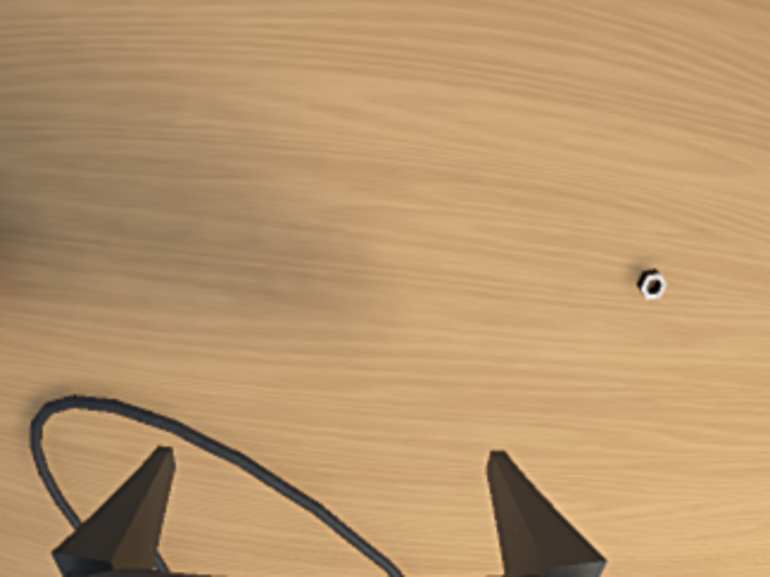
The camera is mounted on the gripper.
Input: How far laterally do the gripper fingers have to travel to be aligned with the nut?
1) right by 5in
2) left by 5in
Output: 1)
Input: How far away from the fingertips is the surface at 27,198?
1) 6in
2) 11in
3) 3in
Output: 1)
Input: Are the gripper fingertips closer than 3in to the surface at 169,93?
1) No
2) Yes
Output: 1)
